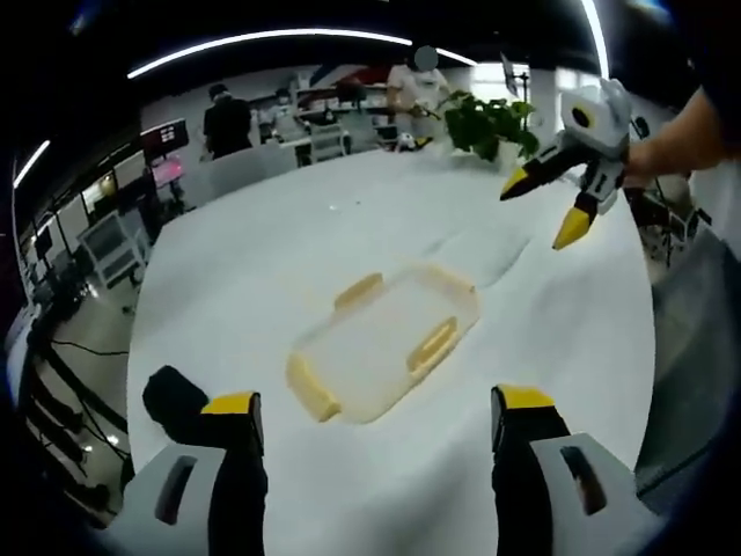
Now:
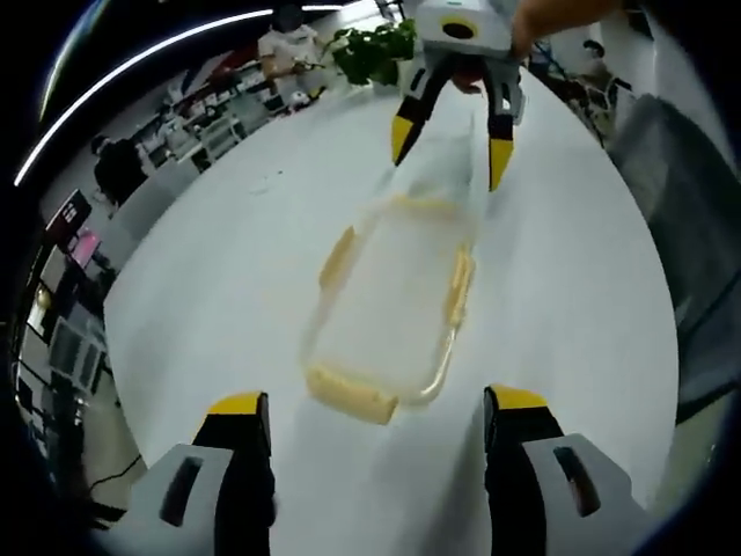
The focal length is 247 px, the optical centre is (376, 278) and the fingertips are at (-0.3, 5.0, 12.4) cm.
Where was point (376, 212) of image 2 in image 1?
[411, 270]
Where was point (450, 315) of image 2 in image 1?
[413, 369]
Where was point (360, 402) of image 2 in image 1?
[313, 396]
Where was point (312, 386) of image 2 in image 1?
[289, 368]
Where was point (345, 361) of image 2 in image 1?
[322, 365]
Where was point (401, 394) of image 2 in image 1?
[345, 406]
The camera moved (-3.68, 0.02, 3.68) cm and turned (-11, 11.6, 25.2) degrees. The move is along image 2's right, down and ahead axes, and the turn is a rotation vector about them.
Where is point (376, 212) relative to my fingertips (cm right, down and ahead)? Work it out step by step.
Match in image 1: (411, 270)
Lens distortion: small
Corrected for the turn = (411, 270) rotated by (11, -11.6, -25.2) degrees = (345, 220)
Shift in x = 345 − 376 = -31 px
Pixels from centre = 345 − 376 = -31 px
Depth = (focal length × move right − pixels from centre × move ahead) / shift = (247 × (-3.68) − (-31) × 3.68) / (-31) = (-908.96 − (-114.08)) / (-31) = -794.88 / (-31) = 25.6 cm
Right of the camera ≈ 0.0 cm
Down from the camera ≈ -7.1 cm
From the fingertips = (right, down, depth) − fingertips = (0.0, -7.1, 25.6) − (-0.3, 5.0, 12.4) = (0.3, -12.1, 13.2) cm
Would closing now pinch that exact spot? no
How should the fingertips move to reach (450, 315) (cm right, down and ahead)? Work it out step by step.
Match in image 1: (413, 369)
Lens distortion: small
Corrected for the turn = (413, 369) rotated by (11, -11.6, -25.2) degrees = (387, 306)
Shift in x = 387 − 450 = -63 px
Pixels from centre = 387 − 376 = 11 px
Depth = (focal length × move right − pixels from centre × move ahead) / shift = (247 × (-3.68) − 11 × 3.68) / (-63) = (-908.96 − 40.48) / (-63) = -949.44 / (-63) = 15.1 cm
Right of the camera ≈ 4.7 cm
Down from the camera ≈ 2.3 cm
From the fingertips = (right, down, depth) − fingertips = (4.7, 2.3, 15.1) − (-0.3, 5.0, 12.4) = (5.0, -2.7, 2.7) cm
Would closing now pinch that exact spot? no
